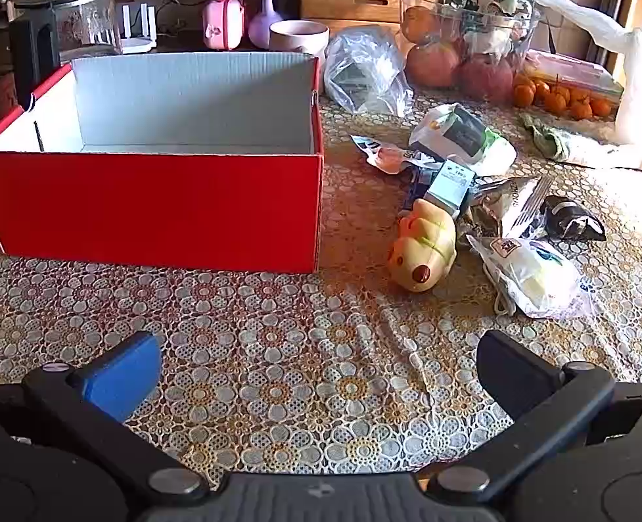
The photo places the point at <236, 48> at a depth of 1754 millimetres.
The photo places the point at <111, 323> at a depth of 340 millimetres.
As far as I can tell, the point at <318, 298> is 374 millimetres from the camera.
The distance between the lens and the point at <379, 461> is 276 millimetres.
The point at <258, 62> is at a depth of 476 millimetres.
